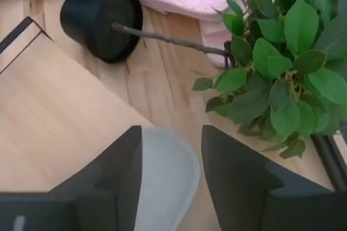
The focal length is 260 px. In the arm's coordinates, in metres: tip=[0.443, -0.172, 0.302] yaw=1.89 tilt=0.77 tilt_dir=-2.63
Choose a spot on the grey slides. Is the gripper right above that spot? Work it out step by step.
Grey slides: pixel (168, 173)
Spot straight below the gripper: (189, 167)
Gap right in the picture: about -0.018 m
Gap up in the picture: about -0.004 m
Picture right, in the arm's axes = (cos(yaw), sin(yaw)) = (cos(1.89), sin(1.89)) = (-0.314, 0.949)
Picture up, in the arm's axes = (-sin(yaw), cos(yaw)) = (-0.949, -0.314)
Move = gap right * picture right + gap up * picture up = -0.018 * (-0.314, 0.949) + (-0.004) * (-0.949, -0.314) = (0.009, -0.016) m
Target = tip + move = (0.443, -0.172) + (0.009, -0.016) = (0.452, -0.188) m
Length of the move = sqrt(0.009^2 + (-0.016)^2) = 0.018 m
Lined up (within 0.02 m)? 0.018 < 0.02, so yes
